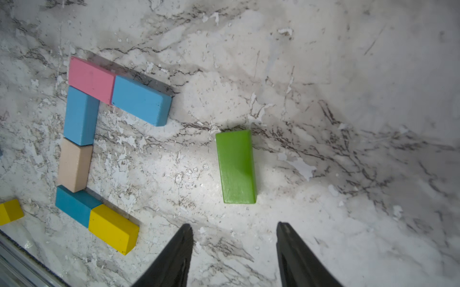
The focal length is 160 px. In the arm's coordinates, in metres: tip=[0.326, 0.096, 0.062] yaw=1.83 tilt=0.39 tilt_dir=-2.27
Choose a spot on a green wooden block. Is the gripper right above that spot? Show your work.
Green wooden block: at (237, 166)
Spot straight below the gripper: (244, 196)
Error right in the image ≈ -0.007 m
Error up in the image ≈ 0.025 m
Image right, in the arm's axes = (cos(yaw), sin(yaw)) = (cos(1.83), sin(1.83)) = (-0.256, 0.967)
Image up, in the arm's axes = (-sin(yaw), cos(yaw)) = (-0.967, -0.256)
Move = error right × image right + error up × image up = -0.007 × (-0.256, 0.967) + 0.025 × (-0.967, -0.256) = (-0.022, -0.013) m
Goal = tip + move = (0.326, 0.096) + (-0.022, -0.013) = (0.304, 0.083) m
Distance to move = √((-0.022)² + (-0.013)²) = 0.026 m
Lined up (within 0.02 m)? 0.026 ≥ 0.02, so no
